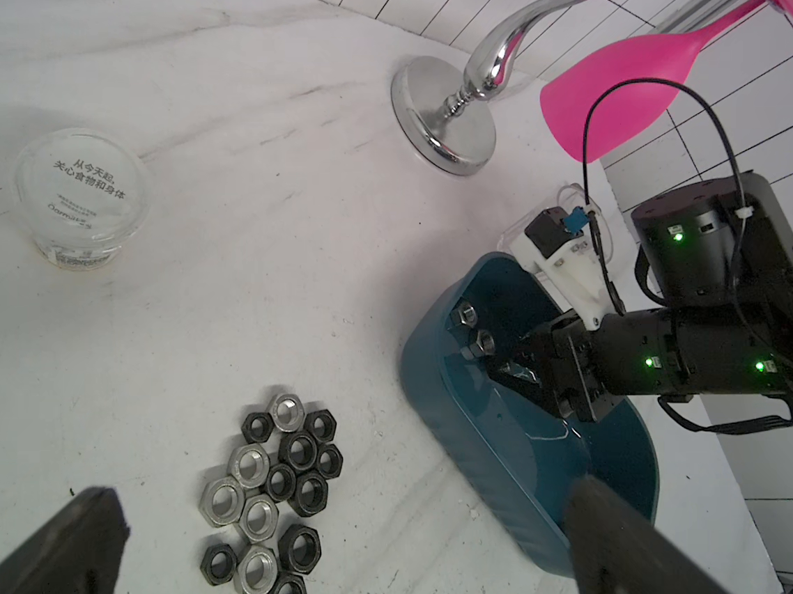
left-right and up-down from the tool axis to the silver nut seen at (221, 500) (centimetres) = 7 left, 18 down
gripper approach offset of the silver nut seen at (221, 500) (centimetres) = 13
